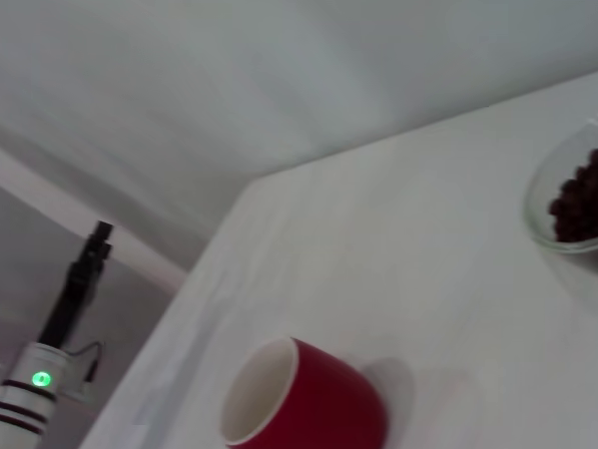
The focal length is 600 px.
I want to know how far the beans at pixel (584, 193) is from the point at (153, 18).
The beans at pixel (584, 193) and the point at (153, 18) sit about 53.4 centimetres from each other.
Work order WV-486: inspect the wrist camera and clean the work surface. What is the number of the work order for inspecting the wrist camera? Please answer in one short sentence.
The work order number is WV-486.
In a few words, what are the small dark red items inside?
A clear bowl
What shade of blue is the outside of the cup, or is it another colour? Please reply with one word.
Red
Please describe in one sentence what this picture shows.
A red cup with a pale interior and a clear bowl of small dark items rest on a white surface, with part of a robotic arm bearing a green light at the left.
